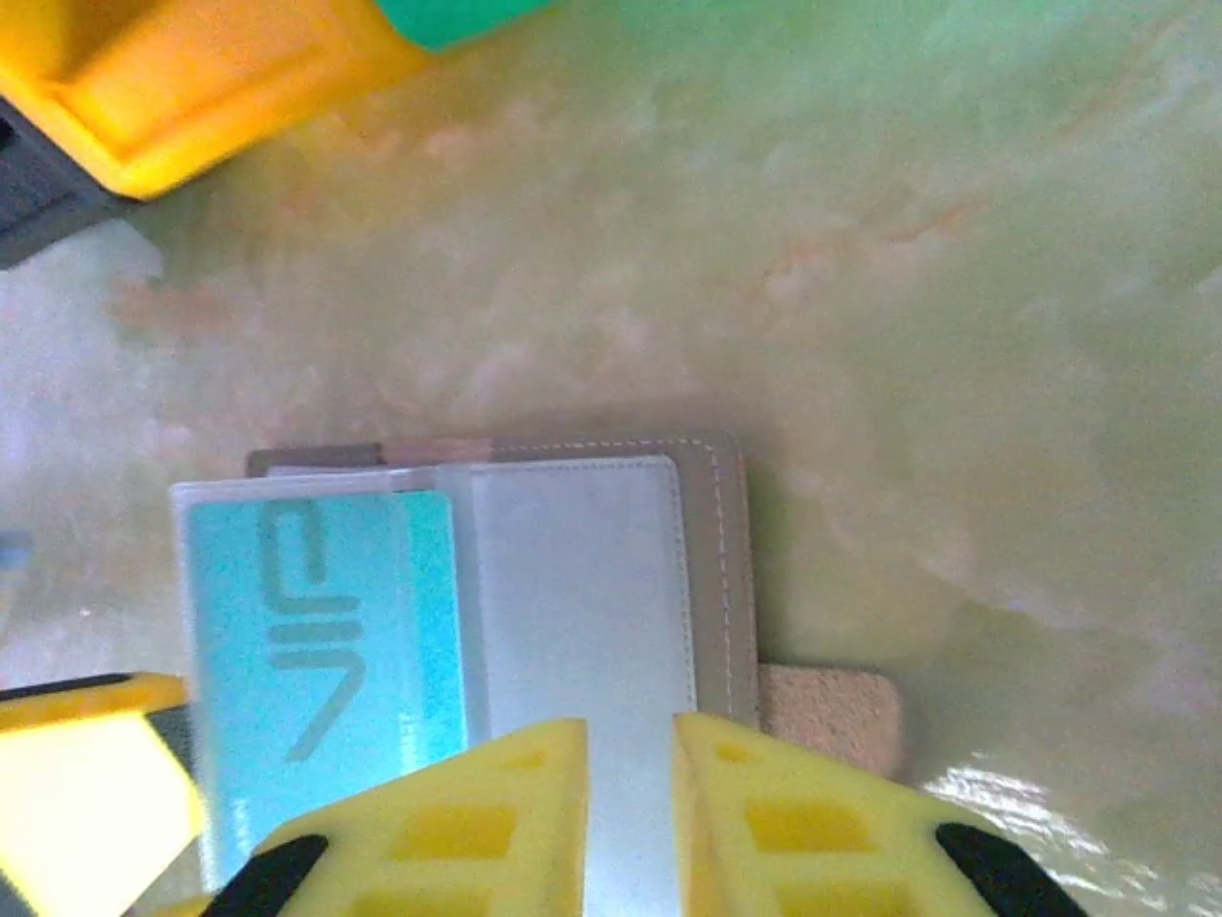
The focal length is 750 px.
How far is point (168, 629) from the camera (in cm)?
26.5
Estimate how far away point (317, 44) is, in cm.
13.6
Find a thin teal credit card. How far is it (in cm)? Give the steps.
Location: (325, 597)
Endpoints: (199, 693), (462, 677)
Size in pixels = sqrt((462 - 199)**2 + (693 - 677)**2) = 263 px
Actual size ~ 5.5 cm
Depth = focal length * actual size / size in pixels = 750 * 5.5 / 263 = 15.7 cm
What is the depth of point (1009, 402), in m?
0.104
